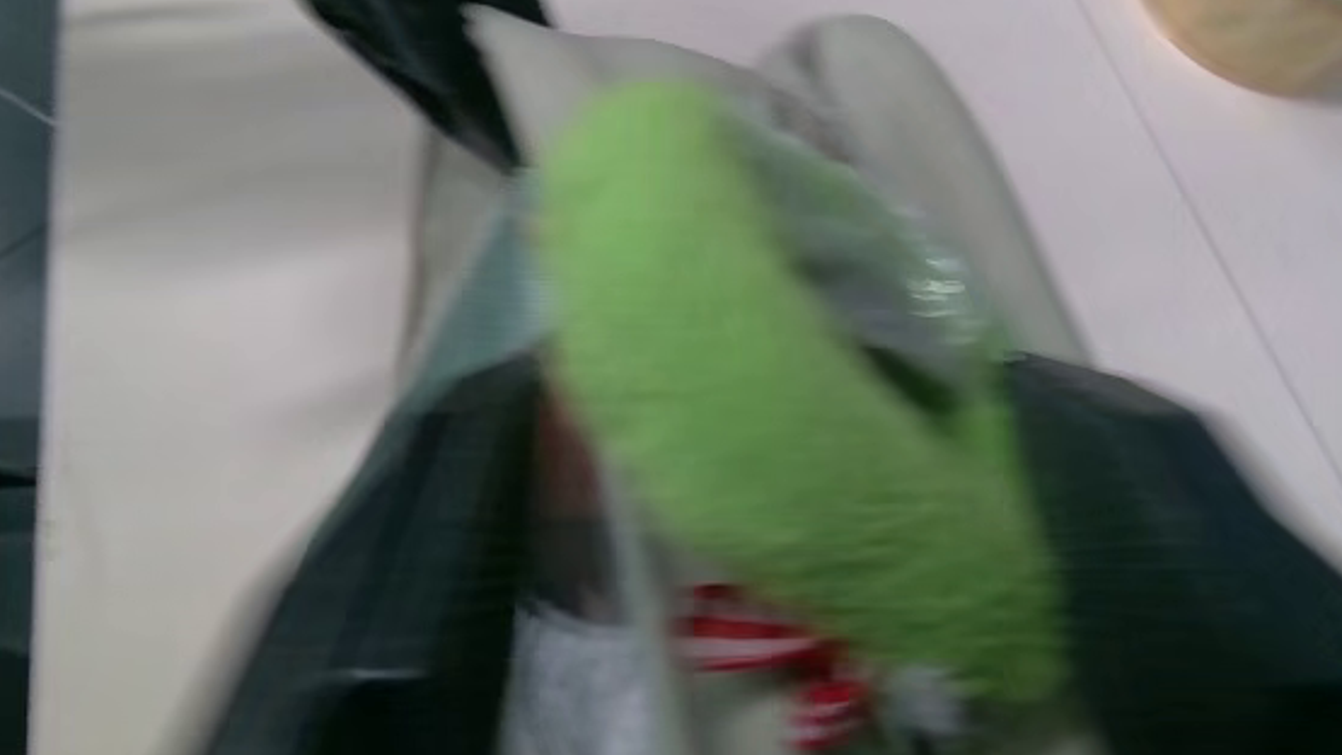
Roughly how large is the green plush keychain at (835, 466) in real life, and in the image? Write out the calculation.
Physical size ≈ 6.7 cm
Edges: (597, 97), (986, 699)
Size in the image = sqrt((986 - 597)^2 + (699 - 97)^2) = 717 px
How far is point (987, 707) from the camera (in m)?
0.092
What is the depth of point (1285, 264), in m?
0.363
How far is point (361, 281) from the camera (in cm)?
26.3
